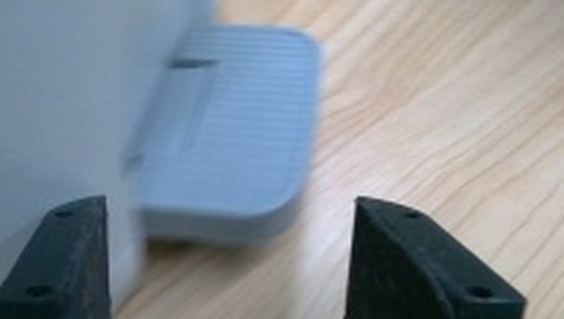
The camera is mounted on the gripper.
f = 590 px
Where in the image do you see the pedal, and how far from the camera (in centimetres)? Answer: (x=230, y=137), 14.2 centimetres
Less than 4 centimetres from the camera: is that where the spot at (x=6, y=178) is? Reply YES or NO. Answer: NO
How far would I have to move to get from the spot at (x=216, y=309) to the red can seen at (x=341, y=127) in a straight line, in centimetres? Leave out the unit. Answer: no red can in view
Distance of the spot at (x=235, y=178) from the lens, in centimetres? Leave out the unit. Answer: 13.3
